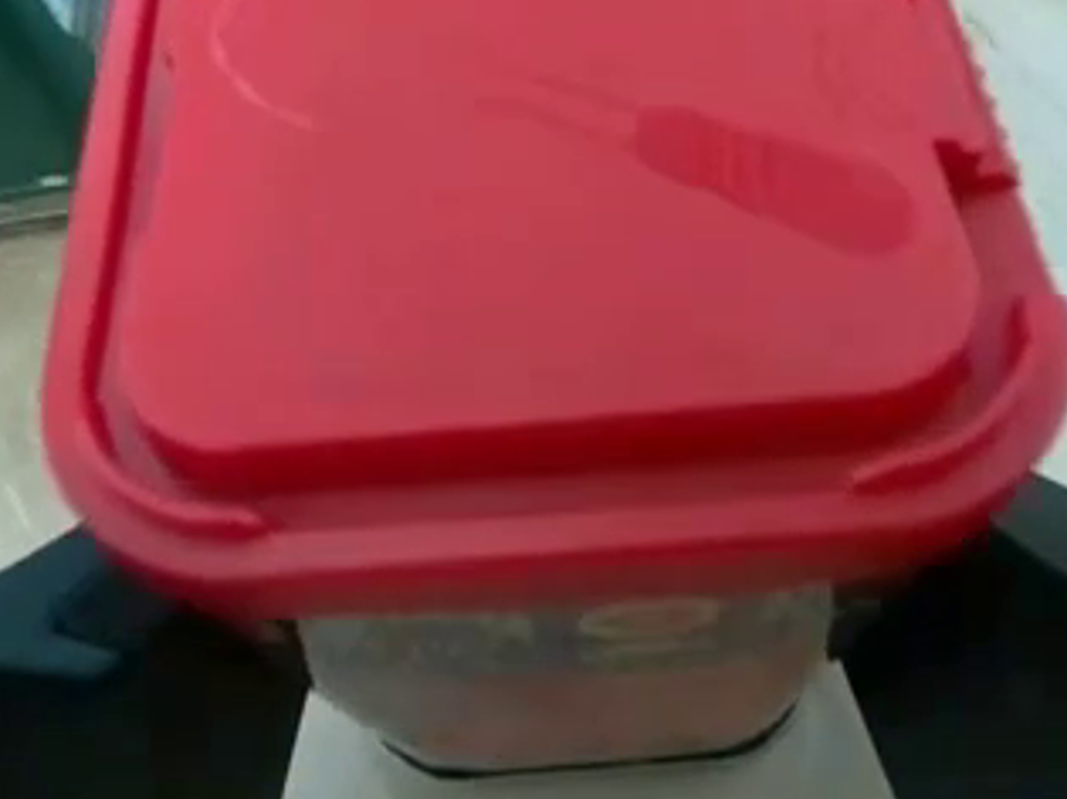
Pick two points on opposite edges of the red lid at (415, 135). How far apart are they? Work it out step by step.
Physical size: about 5.1 cm
Edges: (85, 158), (981, 97)
Apparent size = sqrt((981 - 85)^2 + (158 - 97)^2) = 898 px
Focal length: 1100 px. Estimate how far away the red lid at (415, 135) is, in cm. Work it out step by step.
Depth = focal length * physical size / apparent size = 1100 * 5.1 / 898 = 6.2 cm
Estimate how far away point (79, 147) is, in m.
0.14
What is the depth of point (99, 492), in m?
0.06
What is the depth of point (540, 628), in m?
0.06
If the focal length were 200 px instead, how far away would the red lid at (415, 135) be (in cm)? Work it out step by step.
Depth = focal length * physical size / apparent size = 200 * 5.1 / 898 = 1.1 cm
